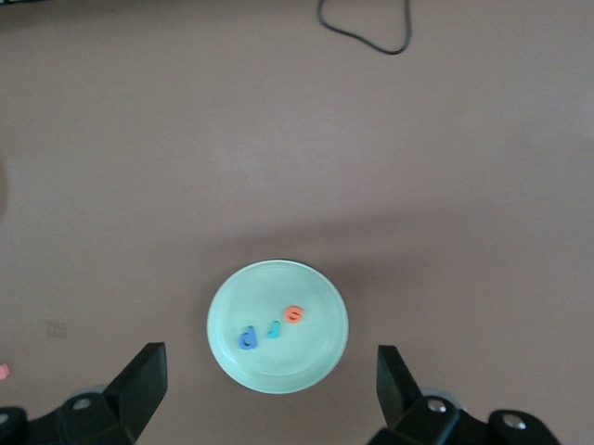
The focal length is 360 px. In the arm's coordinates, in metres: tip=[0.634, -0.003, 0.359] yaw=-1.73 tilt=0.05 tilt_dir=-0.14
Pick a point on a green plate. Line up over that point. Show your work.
Green plate: pixel (278, 368)
Spot straight below the gripper: (289, 247)
Error right in the picture ≈ -0.018 m
Error up in the picture ≈ -0.182 m
Picture right, in the arm's axes = (cos(yaw), sin(yaw)) = (cos(-1.73), sin(-1.73)) = (-0.159, -0.987)
Picture up, in the arm's axes = (-sin(yaw), cos(yaw)) = (0.987, -0.159)
Move = error right × picture right + error up × picture up = -0.018 × (-0.159, -0.987) + (-0.182) × (0.987, -0.159) = (-0.177, 0.047) m
New position = tip + move = (0.634, -0.003) + (-0.177, 0.047) = (0.457, 0.044) m
Distance to move = √((-0.177)² + 0.047²) = 0.183 m
Already lined up (within 0.02 m)? 0.183 ≥ 0.02, so no
